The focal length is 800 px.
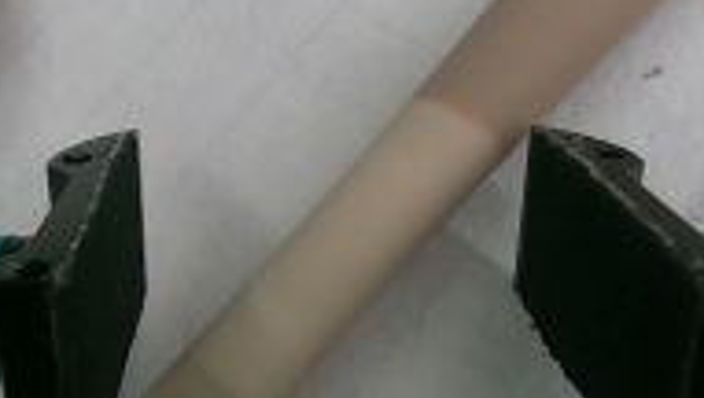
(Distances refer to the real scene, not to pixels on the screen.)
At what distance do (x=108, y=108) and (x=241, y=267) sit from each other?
35 millimetres

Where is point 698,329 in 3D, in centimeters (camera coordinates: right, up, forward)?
(2.6, -1.0, 6.6)

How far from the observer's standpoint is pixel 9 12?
0.430 ft

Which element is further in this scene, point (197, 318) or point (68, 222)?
point (197, 318)

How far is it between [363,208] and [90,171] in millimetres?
32

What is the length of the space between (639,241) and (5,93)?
0.099 metres

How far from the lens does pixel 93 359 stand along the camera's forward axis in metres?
0.070

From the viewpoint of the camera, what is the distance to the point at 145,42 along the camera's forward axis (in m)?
0.127

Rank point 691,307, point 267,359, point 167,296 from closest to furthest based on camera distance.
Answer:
point 691,307 < point 267,359 < point 167,296

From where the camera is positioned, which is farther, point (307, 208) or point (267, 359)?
point (307, 208)

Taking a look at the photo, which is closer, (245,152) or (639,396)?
(639,396)

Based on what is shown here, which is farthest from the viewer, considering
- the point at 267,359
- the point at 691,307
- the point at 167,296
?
the point at 167,296

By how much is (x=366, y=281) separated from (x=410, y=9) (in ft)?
0.163

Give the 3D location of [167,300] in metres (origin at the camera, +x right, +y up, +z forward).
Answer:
(-0.026, -0.014, 0.112)

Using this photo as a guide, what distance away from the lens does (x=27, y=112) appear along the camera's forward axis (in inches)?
4.87

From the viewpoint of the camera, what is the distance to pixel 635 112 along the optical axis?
118 millimetres

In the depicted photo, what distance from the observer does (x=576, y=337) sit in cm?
8.4

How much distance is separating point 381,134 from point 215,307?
0.035m

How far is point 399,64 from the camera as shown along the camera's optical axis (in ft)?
0.405

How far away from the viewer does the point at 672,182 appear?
0.376ft

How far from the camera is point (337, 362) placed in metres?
0.107

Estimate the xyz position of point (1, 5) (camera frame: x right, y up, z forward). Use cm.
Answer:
(-6.1, 3.4, 13.2)
